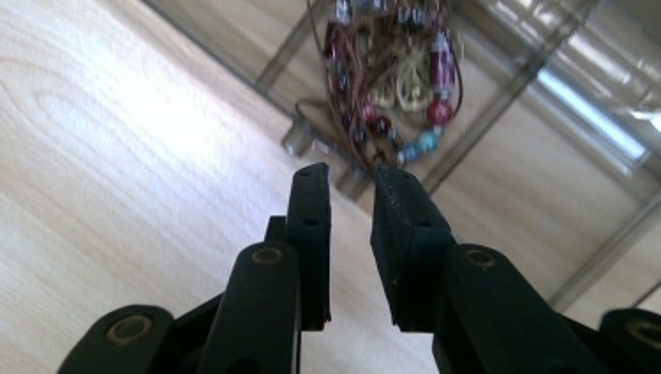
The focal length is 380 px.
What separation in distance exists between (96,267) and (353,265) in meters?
0.114

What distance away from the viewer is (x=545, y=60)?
0.469 feet

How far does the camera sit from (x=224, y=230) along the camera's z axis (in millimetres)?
161

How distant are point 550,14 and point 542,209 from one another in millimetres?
72

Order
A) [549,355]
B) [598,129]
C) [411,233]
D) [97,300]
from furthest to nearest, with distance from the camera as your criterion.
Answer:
[97,300]
[598,129]
[411,233]
[549,355]

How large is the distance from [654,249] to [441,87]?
4.22 inches

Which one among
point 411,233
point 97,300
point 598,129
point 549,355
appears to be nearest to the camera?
point 549,355

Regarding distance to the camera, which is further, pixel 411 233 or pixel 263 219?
pixel 263 219

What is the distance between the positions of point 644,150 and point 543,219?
4.4 cm

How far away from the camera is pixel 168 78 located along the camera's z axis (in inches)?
5.97

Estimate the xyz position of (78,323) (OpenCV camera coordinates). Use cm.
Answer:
(-11.6, 6.3, 17.2)

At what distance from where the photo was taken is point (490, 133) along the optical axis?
149 millimetres

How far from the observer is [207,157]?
0.512ft

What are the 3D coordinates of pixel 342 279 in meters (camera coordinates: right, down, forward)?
(0.005, 0.039, 0.162)

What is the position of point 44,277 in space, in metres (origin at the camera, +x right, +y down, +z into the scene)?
(-0.129, 0.041, 0.169)

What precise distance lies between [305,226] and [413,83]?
0.088m

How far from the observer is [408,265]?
3.07 inches

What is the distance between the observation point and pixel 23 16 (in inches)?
5.92

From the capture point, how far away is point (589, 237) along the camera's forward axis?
0.154 m

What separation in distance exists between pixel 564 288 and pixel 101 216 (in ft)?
0.646

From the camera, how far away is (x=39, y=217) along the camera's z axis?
164mm

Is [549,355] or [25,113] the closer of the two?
[549,355]
